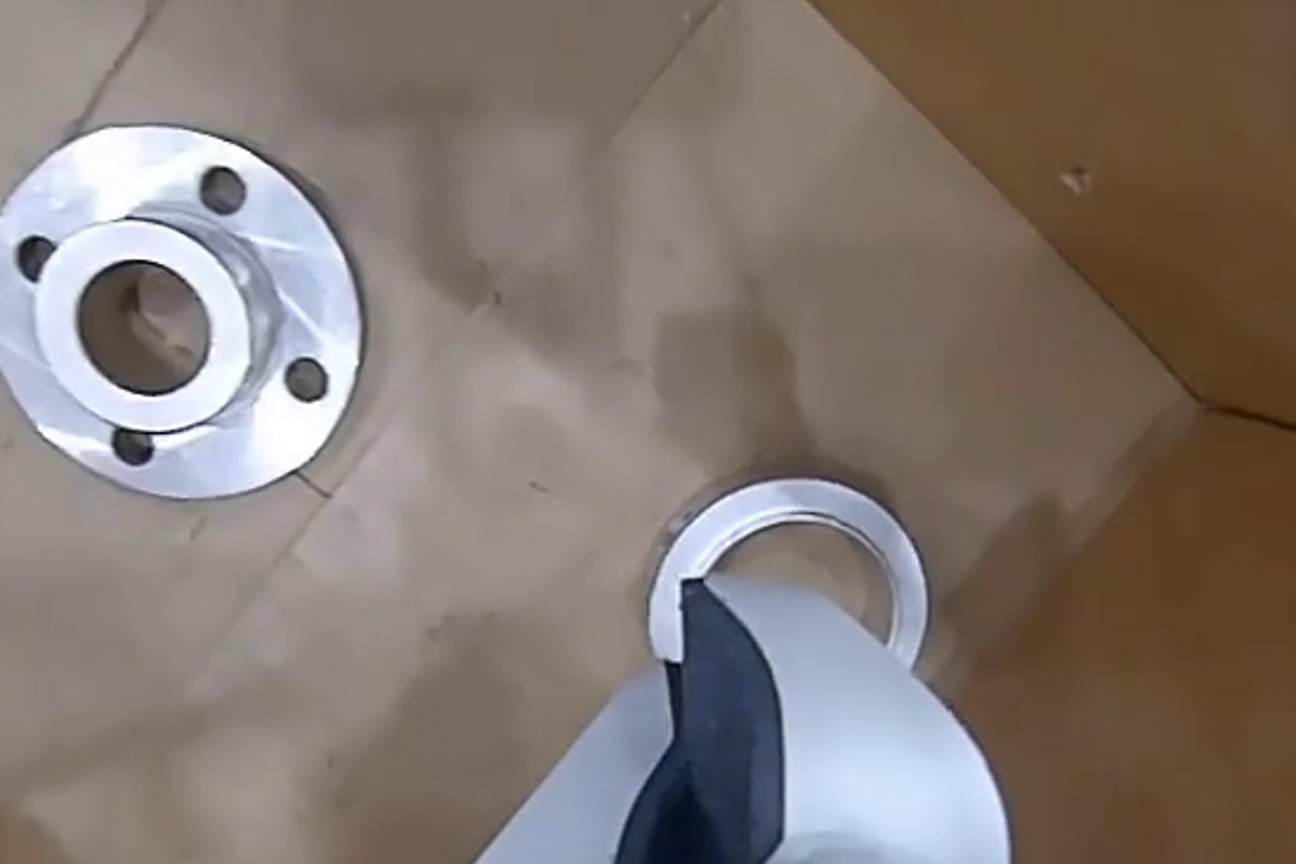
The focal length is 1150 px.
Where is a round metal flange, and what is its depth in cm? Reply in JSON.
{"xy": [166, 286], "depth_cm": 17.9}
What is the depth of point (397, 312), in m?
0.189
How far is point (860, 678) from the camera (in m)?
0.103
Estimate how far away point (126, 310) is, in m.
0.178
